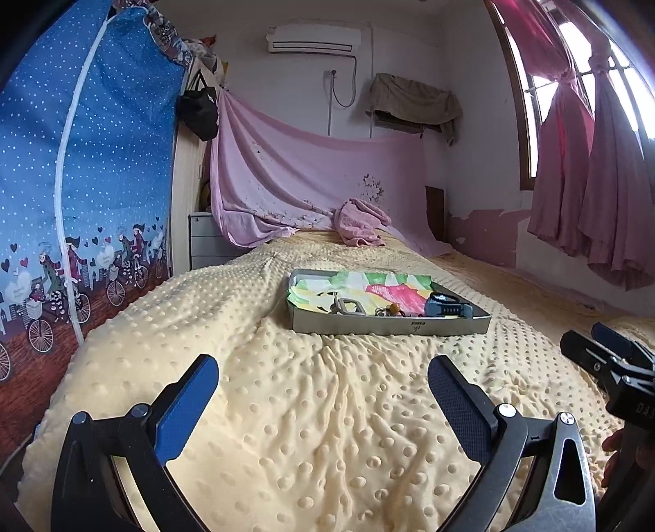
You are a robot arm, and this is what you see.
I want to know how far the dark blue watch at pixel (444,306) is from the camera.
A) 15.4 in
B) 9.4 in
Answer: A) 15.4 in
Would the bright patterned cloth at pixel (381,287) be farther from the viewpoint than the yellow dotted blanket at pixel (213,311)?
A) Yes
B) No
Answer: A) Yes
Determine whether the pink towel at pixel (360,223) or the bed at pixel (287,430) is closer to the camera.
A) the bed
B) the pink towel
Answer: A) the bed
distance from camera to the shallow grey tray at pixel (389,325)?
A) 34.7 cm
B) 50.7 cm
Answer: A) 34.7 cm
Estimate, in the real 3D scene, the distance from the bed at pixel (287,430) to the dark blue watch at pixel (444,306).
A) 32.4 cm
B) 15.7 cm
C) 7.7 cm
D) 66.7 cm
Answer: A) 32.4 cm
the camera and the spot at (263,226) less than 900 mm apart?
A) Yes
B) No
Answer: B) No
